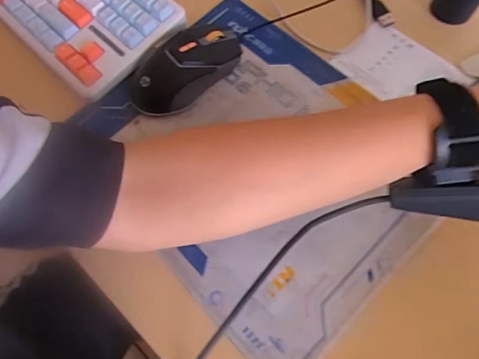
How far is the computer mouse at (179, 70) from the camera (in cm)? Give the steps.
Edges: (135, 107), (231, 30)
True size ~ 11.9 cm
Size in the image = sqrt((231 - 135)**2 + (107 - 30)**2) = 123 px
Focal length ~ 420 px
Depth = focal length * true size / size in the image = 420 * 11.9 / 123 = 40.6 cm
